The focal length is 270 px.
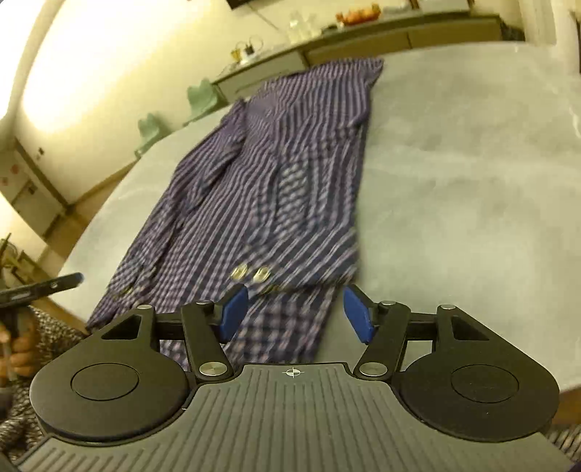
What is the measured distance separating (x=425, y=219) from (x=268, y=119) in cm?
34.1

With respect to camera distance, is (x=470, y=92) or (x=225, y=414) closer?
(x=225, y=414)

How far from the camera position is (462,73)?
30.7 cm

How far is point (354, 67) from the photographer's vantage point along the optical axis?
455 millimetres

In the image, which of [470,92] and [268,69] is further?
[268,69]

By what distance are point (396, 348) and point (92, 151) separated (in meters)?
4.02

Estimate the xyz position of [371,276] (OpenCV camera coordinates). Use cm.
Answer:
(4.9, 2.8, 17.2)

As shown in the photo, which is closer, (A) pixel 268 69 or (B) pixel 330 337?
(B) pixel 330 337

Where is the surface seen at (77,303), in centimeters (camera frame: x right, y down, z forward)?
(-37.6, 11.7, 33.6)

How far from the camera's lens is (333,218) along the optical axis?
0.718 ft

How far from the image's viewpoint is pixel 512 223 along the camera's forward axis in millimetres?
142

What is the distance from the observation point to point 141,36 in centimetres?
153.9

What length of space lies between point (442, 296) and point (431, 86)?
0.31m

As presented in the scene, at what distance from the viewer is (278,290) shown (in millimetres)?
192

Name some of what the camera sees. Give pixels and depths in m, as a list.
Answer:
- checked shirt [276,174]: 0.285 m
- grey bench [472,163]: 0.188 m

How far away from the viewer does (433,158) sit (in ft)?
0.70

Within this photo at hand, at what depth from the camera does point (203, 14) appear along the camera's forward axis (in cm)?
139.5

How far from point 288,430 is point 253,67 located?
176.1 centimetres
